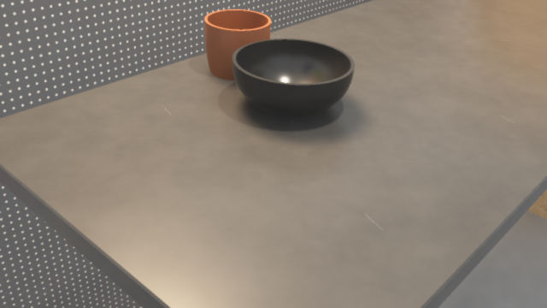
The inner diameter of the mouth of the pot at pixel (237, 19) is 9.4 cm.
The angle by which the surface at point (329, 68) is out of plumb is 21°.
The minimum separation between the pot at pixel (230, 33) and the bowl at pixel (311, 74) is 0.9 cm.
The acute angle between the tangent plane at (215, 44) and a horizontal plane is 88°.
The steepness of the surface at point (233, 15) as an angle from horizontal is 90°.
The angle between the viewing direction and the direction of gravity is 59°.
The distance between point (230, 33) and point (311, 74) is 13.5 cm.
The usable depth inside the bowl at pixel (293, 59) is 6.6 cm.
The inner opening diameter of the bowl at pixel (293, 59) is 15.8 cm.
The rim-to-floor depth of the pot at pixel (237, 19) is 7.7 cm.
